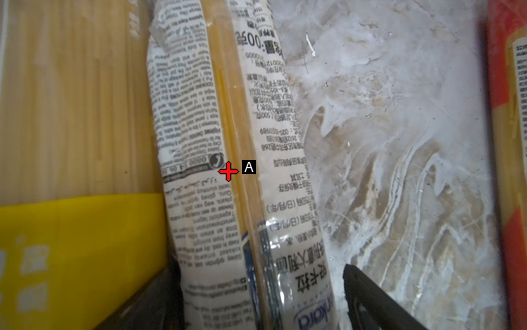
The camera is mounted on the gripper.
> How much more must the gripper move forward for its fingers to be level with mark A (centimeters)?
around 1.5cm
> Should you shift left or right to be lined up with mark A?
left
